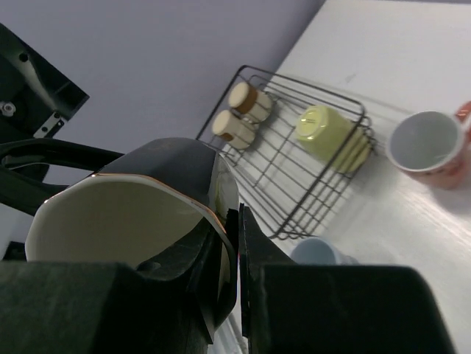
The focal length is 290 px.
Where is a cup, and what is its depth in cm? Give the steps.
Pixel: (427, 145)
Edge pixels: (428, 111), (428, 184)
Size in the image = 184 - 111 = 73 px
Real size: about 9.0 cm
Depth = focal length * real size / size in the image = 290 * 9.0 / 73 = 35.8 cm
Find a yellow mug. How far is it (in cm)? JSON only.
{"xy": [322, 129], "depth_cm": 42.1}
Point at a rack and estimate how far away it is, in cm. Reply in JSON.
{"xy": [295, 193], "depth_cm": 59.1}
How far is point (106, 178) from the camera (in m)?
0.105
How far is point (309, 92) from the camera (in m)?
0.670
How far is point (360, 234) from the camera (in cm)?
46.2
